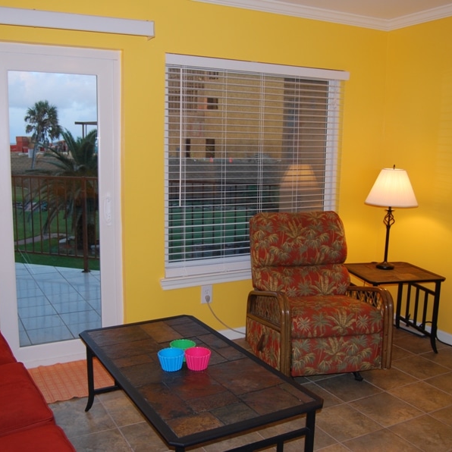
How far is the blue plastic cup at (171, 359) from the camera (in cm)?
233.2
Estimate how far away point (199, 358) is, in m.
2.346
